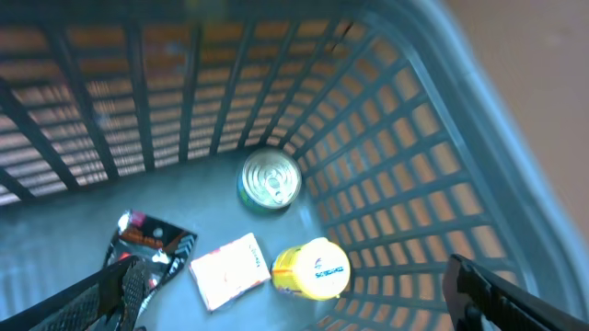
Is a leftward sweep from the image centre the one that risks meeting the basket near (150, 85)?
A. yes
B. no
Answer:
A.
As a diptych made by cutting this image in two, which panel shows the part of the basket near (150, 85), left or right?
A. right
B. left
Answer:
B.
